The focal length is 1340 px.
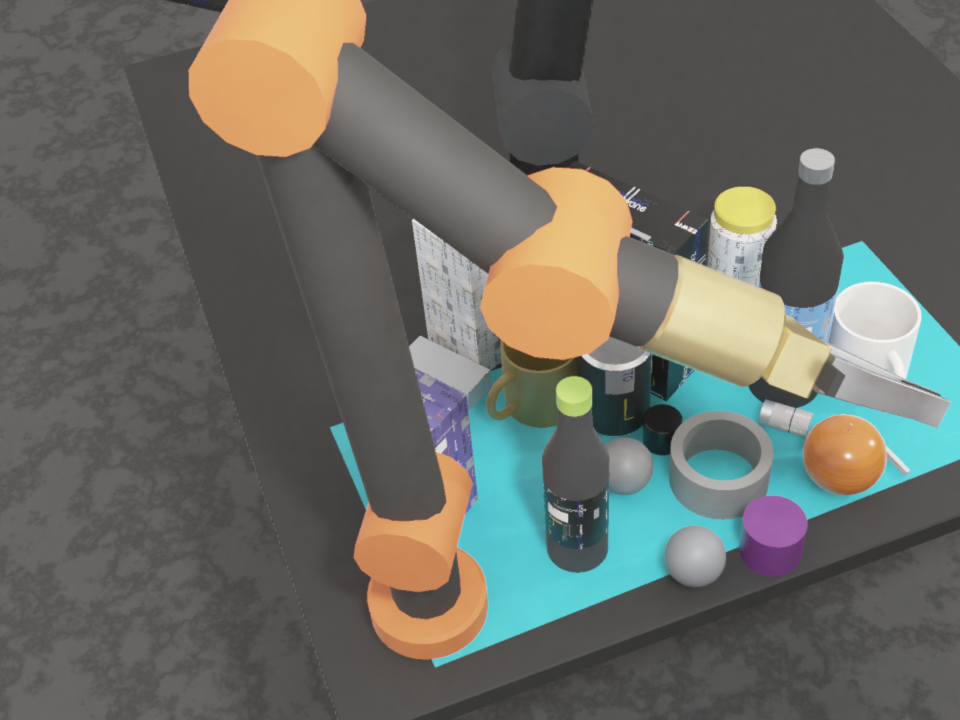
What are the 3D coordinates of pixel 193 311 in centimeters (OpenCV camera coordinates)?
(-52.4, -8.9, 245.0)

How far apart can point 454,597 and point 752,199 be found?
1.747 ft

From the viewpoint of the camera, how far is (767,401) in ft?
4.49

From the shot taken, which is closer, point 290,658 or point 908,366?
point 908,366

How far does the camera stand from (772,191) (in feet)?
5.33

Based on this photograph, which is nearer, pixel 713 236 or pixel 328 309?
pixel 328 309

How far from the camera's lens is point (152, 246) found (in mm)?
2578

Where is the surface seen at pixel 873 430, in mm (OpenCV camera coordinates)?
(377, 68, 1283)

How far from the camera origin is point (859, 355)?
134.1cm

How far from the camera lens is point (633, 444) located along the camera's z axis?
1305 mm

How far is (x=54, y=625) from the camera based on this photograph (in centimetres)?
201.4

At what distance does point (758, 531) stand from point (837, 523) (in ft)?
0.35

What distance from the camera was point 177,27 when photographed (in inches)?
121.45

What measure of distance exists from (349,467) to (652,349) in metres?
0.58

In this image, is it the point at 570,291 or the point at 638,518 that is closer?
the point at 570,291

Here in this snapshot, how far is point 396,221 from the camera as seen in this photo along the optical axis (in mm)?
1633

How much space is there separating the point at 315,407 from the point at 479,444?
0.19 m
